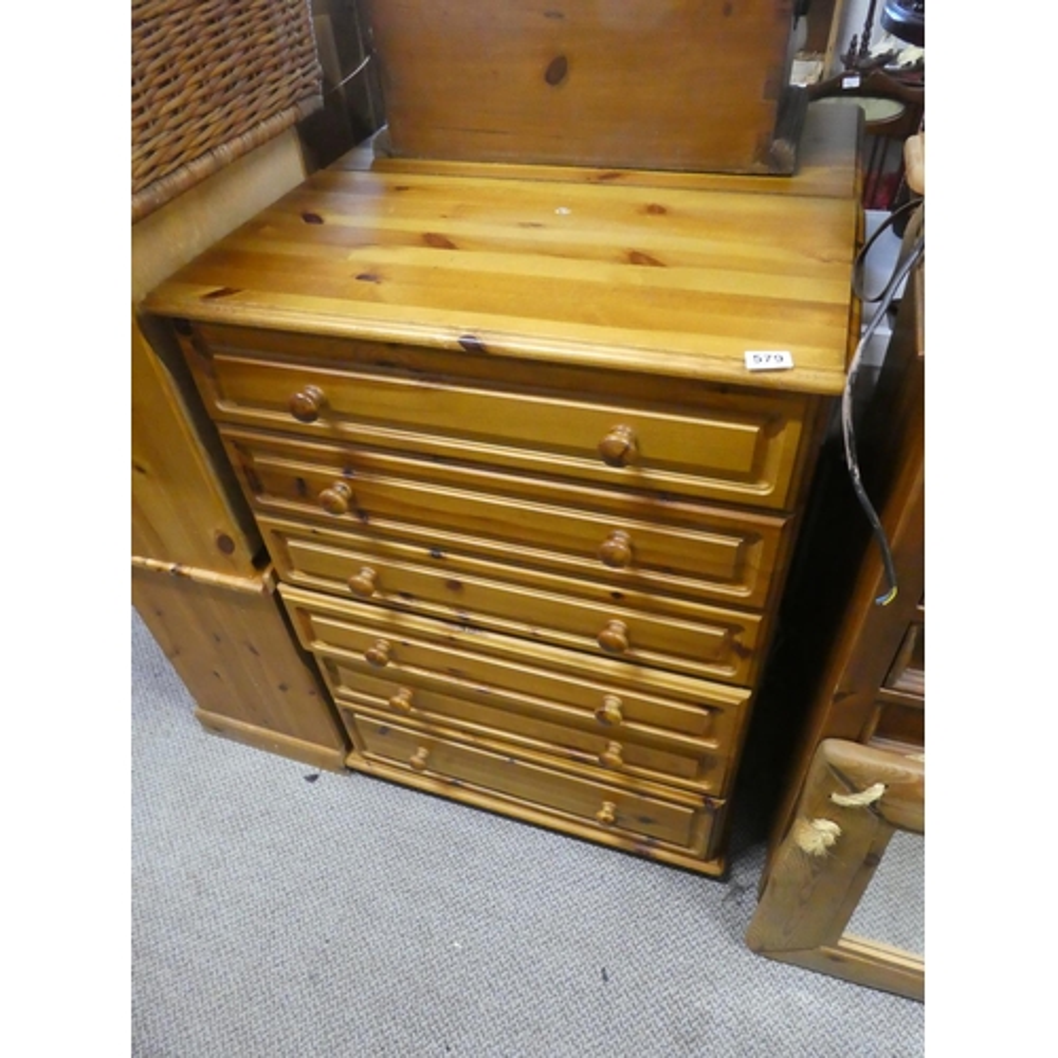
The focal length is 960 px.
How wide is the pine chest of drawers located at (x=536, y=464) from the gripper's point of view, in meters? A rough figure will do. 0.8
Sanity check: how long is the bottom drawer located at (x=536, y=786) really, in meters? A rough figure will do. 0.7
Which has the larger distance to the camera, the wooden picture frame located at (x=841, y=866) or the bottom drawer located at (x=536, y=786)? bottom drawer
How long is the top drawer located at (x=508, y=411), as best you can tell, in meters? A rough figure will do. 0.8
